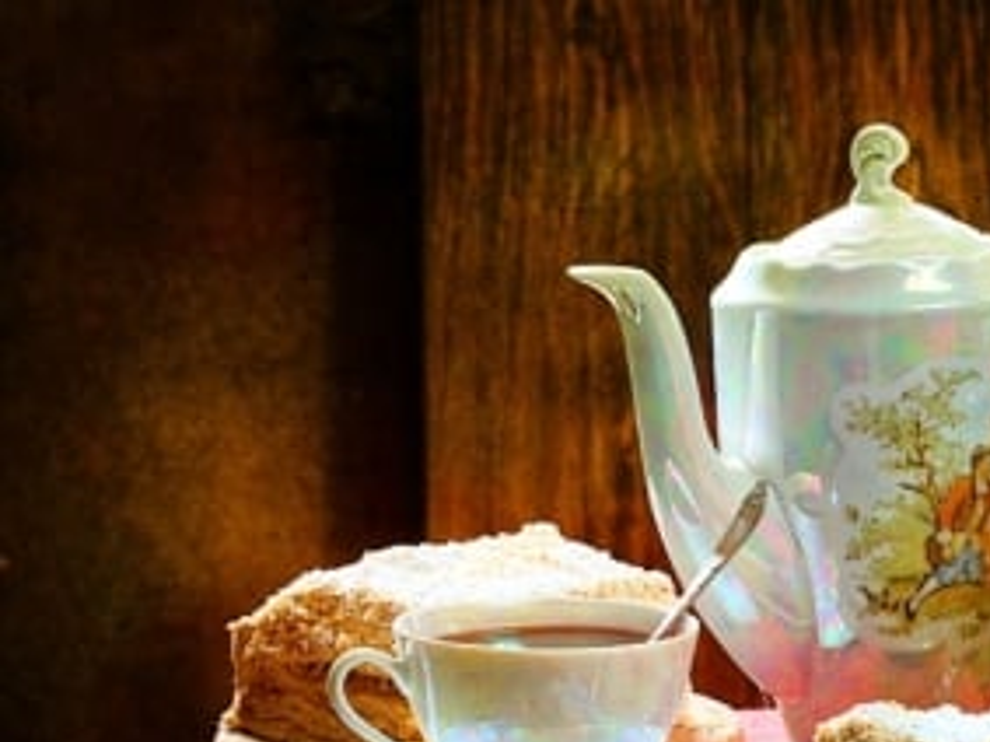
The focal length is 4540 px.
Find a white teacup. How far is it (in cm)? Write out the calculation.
Pixel: (529, 705)
Opposite edges: (334, 708), (680, 701)
Span in pixels = √((680 - 334)² + (708 - 701)²) = 346 px
Physical span ≈ 11.0 cm
Depth = focal length × physical span / span in pixels = 4540 × 11.0 / 346 = 144.3 cm
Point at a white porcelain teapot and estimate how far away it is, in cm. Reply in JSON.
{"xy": [858, 442], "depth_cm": 156.5}
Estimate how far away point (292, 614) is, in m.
1.574
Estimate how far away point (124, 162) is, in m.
1.974
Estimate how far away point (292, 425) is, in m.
2.003
